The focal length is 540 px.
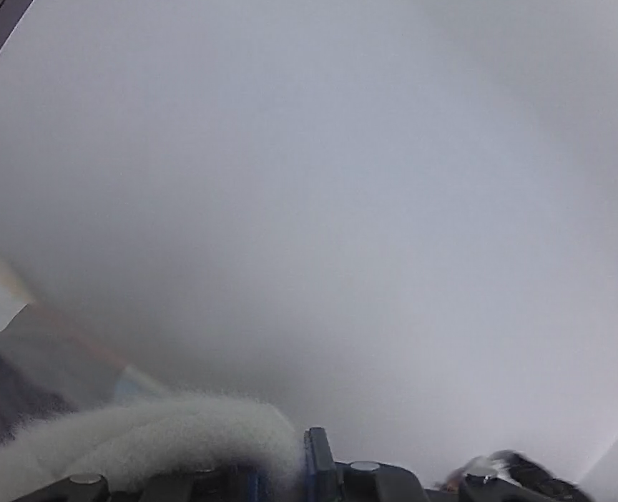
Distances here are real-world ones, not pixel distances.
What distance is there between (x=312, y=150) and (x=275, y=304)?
38.4 centimetres

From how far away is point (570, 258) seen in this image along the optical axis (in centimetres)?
141.8

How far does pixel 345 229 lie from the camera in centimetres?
131.0

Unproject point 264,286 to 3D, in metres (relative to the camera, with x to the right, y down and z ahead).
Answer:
(-0.108, 0.085, 1.310)

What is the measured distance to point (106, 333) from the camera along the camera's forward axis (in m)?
1.272

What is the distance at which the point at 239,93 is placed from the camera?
47.33 inches

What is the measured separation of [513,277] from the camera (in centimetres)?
140.6

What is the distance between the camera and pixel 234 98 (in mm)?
1202

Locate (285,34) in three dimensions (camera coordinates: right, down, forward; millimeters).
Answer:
(-49, -502, 1185)

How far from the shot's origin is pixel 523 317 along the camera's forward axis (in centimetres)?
144.1

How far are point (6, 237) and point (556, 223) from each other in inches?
56.32

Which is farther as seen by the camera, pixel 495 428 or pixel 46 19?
pixel 495 428

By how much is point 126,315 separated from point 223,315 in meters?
0.240

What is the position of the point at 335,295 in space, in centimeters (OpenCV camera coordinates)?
(6.5, 11.0, 134.3)

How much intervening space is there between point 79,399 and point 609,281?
1.455m

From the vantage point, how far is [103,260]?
4.053ft

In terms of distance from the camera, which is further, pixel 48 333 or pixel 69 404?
pixel 48 333

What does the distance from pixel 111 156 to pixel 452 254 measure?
2.858 feet

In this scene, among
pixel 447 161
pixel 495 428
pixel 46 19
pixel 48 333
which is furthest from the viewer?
pixel 495 428

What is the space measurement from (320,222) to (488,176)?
450 millimetres

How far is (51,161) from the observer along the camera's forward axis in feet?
3.829

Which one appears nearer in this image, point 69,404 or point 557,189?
point 69,404

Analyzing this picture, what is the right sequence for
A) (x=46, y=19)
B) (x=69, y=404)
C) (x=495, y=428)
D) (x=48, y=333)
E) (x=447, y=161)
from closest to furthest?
(x=69, y=404), (x=48, y=333), (x=46, y=19), (x=447, y=161), (x=495, y=428)
